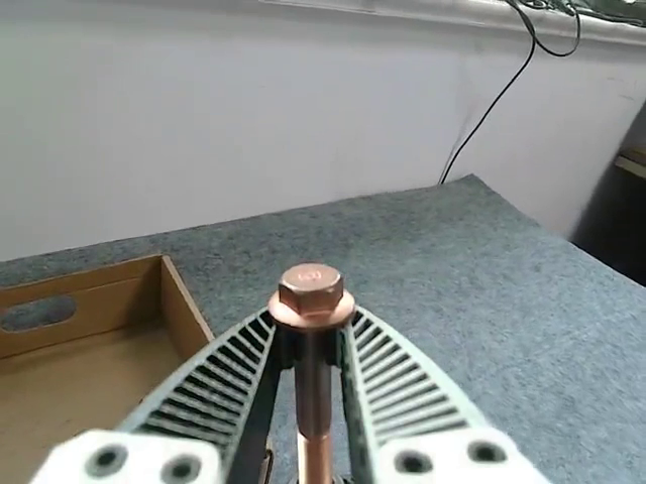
The Euclidean distance from the clamped bolt at (311, 292) to the pale wall at (253, 121) measures 20 inches.
Point (383, 114) lies at roughly 27 inches from the camera.
Of point (434, 425) and the pale wall at (253, 121), the camera is farther from the pale wall at (253, 121).
The distance between the lens and point (224, 86) is 21 inches.
In this image, the depth of the clamped bolt at (311, 292) is roughly 5 inches.
Between point (238, 28) and point (46, 437), the lens is nearest to point (46, 437).
